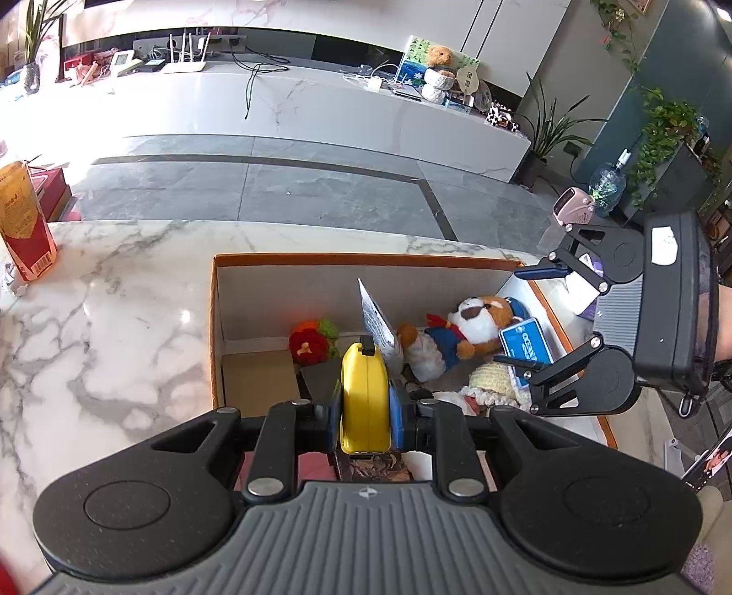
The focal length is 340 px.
camera depth of the surface at (387, 520) - 5.1 cm.
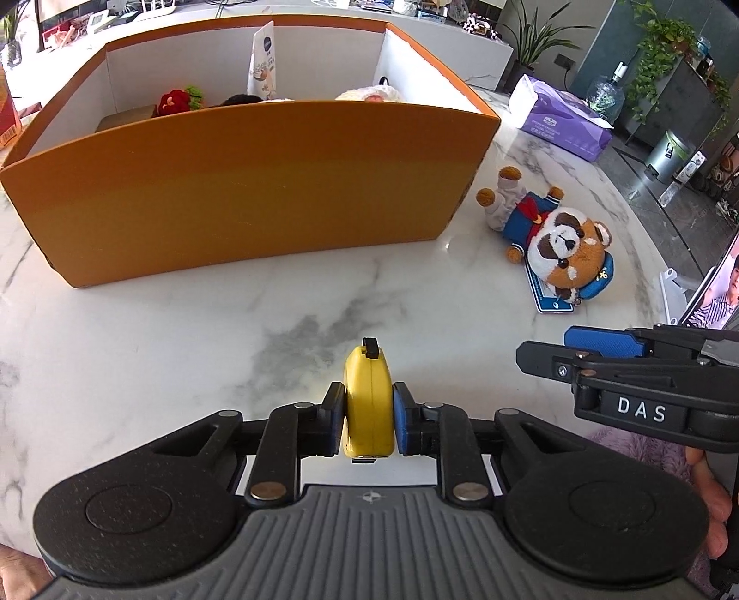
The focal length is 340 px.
camera depth of the surface at (407, 153) - 18.2 cm.
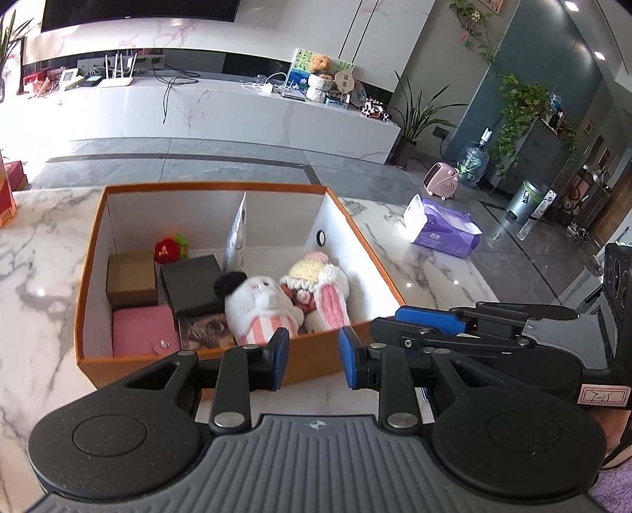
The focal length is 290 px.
camera depth of the surface at (273, 99) - 143.9 cm.
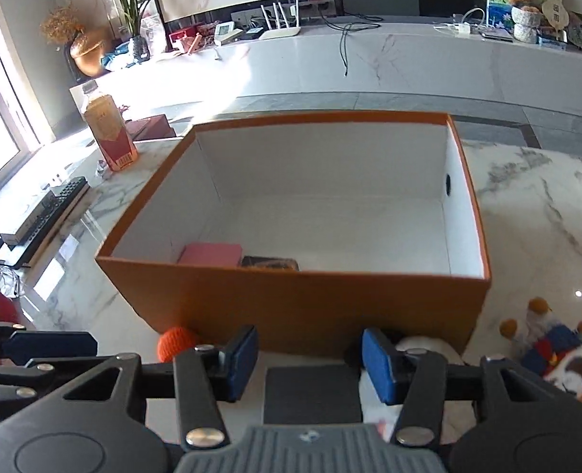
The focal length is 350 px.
camera depth of the surface at (431, 280) - 19.4 cm.
